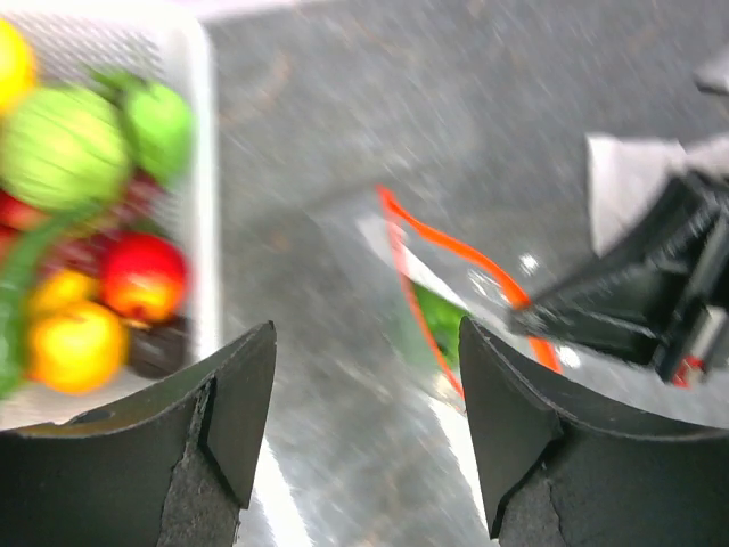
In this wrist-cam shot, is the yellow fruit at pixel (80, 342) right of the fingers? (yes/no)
no
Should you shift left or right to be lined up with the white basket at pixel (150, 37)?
Left, no doubt.
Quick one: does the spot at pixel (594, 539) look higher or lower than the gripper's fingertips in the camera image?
The spot at pixel (594, 539) is lower in the camera image.
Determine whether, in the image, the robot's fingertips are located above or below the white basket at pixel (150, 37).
In the image, the robot's fingertips are below the white basket at pixel (150, 37).
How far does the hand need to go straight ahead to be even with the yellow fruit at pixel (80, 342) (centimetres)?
Approximately 9.2 centimetres.
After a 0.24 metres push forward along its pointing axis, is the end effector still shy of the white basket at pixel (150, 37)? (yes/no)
yes
